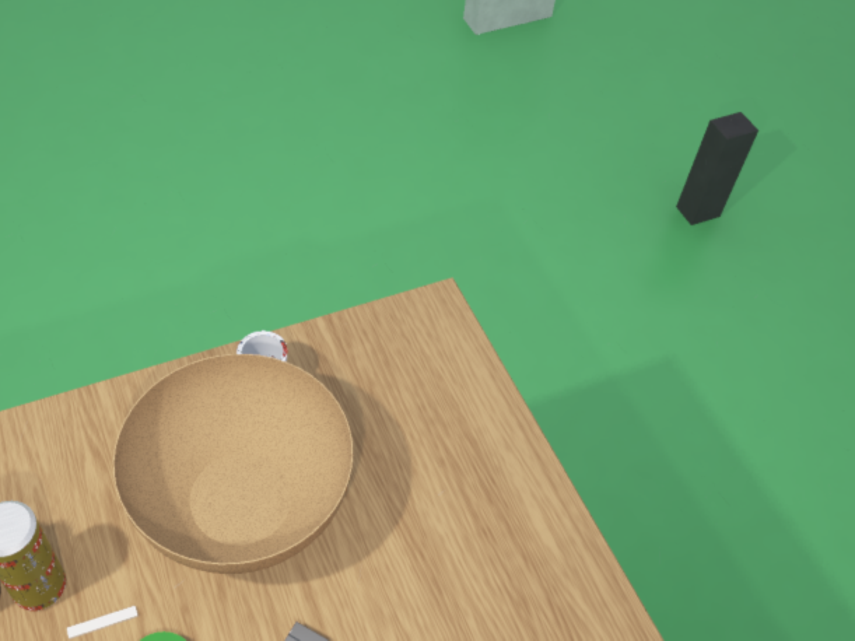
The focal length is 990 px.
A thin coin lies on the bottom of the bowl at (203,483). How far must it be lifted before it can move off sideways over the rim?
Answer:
10 centimetres
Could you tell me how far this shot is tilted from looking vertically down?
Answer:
38 deg
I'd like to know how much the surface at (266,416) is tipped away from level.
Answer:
47 deg
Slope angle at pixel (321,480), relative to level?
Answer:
46 deg
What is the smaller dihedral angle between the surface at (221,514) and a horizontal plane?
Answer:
0 deg
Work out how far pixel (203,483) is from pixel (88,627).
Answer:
18 centimetres
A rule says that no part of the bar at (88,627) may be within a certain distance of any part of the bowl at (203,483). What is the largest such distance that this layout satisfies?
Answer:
7 centimetres
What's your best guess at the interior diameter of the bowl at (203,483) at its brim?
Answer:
23 centimetres
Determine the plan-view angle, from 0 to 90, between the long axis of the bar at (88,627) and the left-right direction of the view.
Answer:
23 deg
